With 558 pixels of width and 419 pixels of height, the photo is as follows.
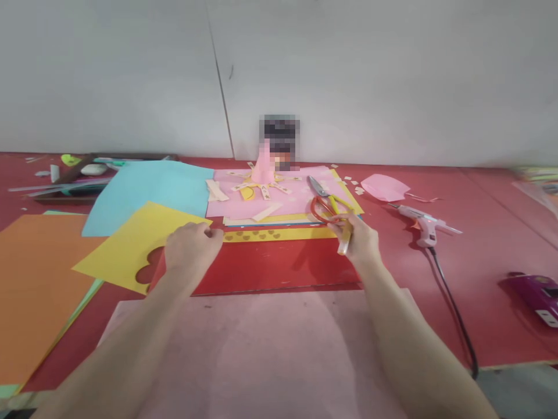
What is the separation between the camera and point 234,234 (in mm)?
343

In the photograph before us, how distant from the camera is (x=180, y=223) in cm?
36.6

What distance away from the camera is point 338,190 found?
48.5cm

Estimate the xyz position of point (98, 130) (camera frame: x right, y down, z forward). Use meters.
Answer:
(-0.463, -0.268, 0.470)

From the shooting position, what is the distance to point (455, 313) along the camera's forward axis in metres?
0.29

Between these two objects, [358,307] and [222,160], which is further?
[222,160]

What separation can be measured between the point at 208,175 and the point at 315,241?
1.138 feet

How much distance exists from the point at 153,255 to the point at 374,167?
650 millimetres

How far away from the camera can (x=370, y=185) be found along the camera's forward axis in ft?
1.61

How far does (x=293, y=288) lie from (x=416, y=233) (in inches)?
12.38

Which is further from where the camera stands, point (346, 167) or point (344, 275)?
point (346, 167)

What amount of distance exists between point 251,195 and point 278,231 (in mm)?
149

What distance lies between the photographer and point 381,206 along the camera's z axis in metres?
0.45

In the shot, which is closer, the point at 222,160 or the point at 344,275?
the point at 344,275

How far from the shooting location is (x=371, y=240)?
299 mm

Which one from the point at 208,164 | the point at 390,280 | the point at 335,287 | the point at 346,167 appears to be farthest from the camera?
the point at 346,167

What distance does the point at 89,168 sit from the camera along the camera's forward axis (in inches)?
17.74

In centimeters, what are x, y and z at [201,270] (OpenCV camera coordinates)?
(-10.8, 11.2, 25.8)

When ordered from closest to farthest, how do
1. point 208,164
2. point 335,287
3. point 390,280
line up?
point 390,280 < point 335,287 < point 208,164

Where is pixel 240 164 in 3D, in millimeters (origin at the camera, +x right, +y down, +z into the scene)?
(-112, -176, 537)

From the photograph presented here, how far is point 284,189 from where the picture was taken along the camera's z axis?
46.8cm

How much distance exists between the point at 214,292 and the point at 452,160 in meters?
0.84

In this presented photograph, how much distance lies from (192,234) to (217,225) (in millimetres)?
92
